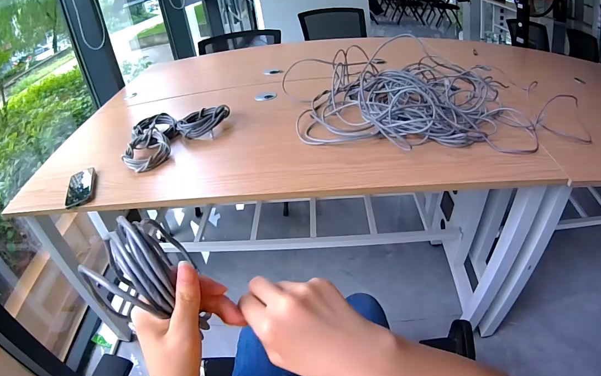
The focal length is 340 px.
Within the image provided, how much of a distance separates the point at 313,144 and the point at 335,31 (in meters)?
1.791

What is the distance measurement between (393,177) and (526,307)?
875 millimetres

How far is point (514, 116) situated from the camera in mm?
824

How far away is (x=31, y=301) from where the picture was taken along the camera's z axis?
3.357 ft

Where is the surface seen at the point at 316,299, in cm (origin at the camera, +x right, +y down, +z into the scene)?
(1.2, 7.6, 22.7)

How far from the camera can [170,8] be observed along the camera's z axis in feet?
7.169

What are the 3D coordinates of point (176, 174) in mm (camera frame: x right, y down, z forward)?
(-268, -30, 707)

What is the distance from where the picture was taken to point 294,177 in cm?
65.1

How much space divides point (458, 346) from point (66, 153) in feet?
3.630

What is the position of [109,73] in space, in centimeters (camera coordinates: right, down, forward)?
(-85.7, -55.0, 132.9)

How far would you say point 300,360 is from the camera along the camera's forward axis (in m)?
0.211

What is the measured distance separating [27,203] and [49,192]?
79 mm

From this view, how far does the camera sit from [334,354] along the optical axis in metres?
0.210

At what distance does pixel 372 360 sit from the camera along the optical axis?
8.25 inches

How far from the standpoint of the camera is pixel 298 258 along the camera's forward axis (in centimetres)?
146.4

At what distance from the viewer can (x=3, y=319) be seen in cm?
64.7
